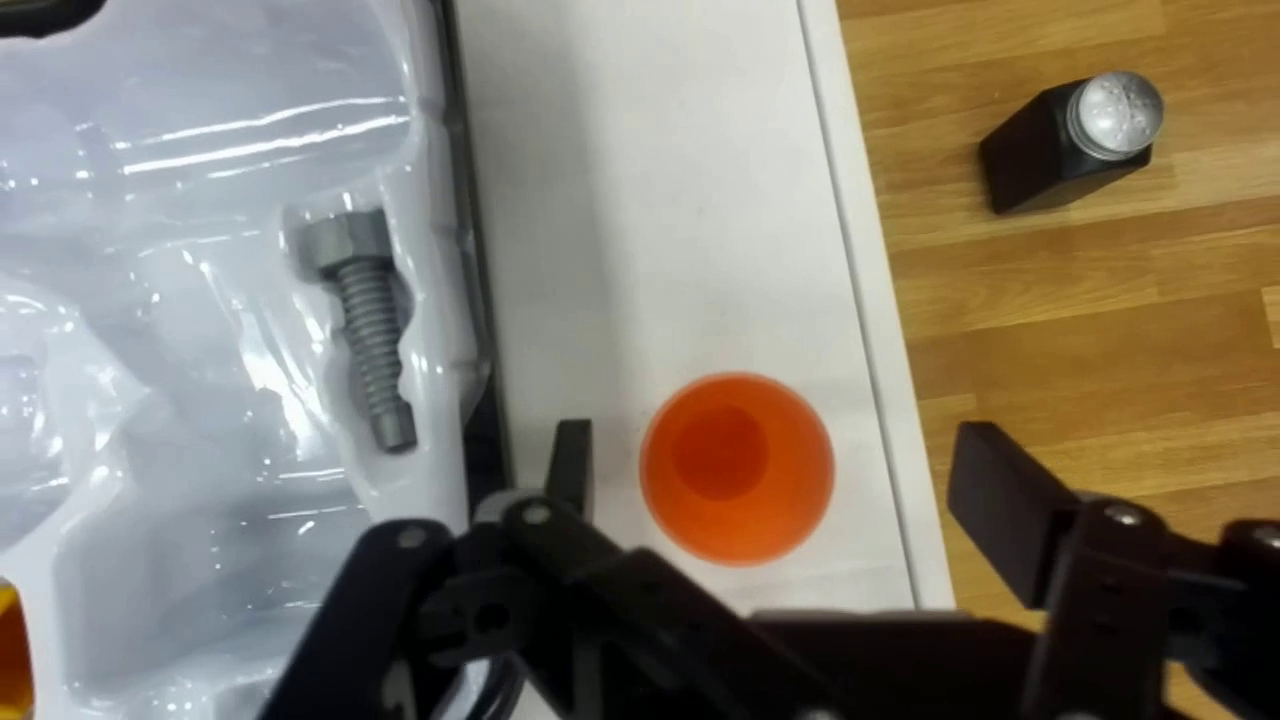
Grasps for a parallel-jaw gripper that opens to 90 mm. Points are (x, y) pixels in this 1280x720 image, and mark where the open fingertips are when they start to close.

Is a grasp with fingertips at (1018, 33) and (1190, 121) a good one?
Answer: No

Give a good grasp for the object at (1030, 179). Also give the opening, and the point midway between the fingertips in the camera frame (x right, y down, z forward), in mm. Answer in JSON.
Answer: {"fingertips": [[966, 149], [1168, 136]], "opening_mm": 78, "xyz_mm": [165, -85, 283]}

